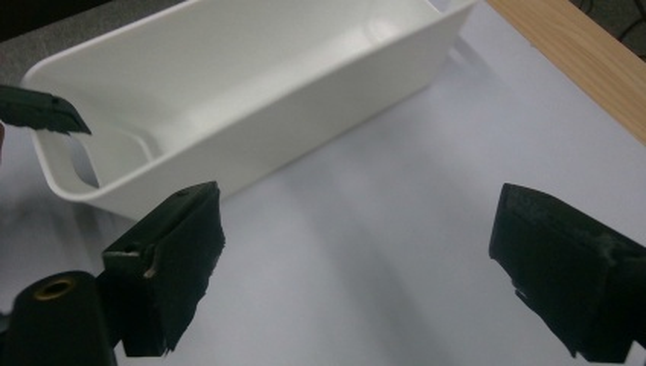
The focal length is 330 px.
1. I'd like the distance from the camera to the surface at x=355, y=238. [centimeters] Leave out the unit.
24.7
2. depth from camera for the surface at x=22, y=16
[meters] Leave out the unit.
1.148
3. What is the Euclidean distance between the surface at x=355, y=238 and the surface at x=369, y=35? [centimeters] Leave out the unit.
19.1
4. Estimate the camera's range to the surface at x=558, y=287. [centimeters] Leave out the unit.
7.0
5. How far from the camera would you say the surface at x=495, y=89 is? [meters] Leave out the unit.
0.292
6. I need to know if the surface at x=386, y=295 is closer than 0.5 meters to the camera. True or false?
True.
